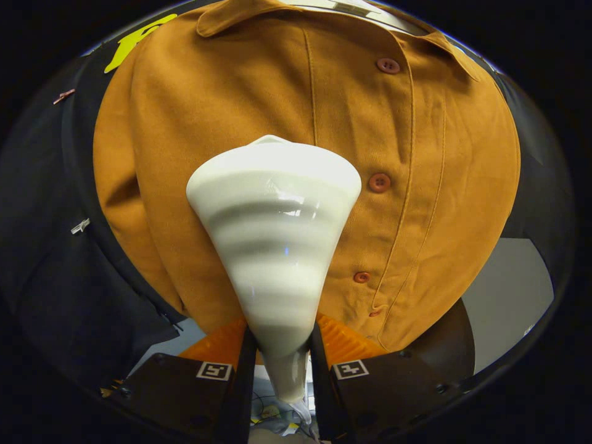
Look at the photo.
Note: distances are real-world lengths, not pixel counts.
The point at (229, 355) to the point at (443, 144), how far? -> Somewhere around 194 mm.
Which one's nearer, the point at (229, 355) or the point at (308, 298)? -> The point at (229, 355) is in front.
Quick one: depth of the point at (226, 122)? -> About 94 mm from the camera.
please estimate depth for the point at (288, 123) -> It's 98 mm away.
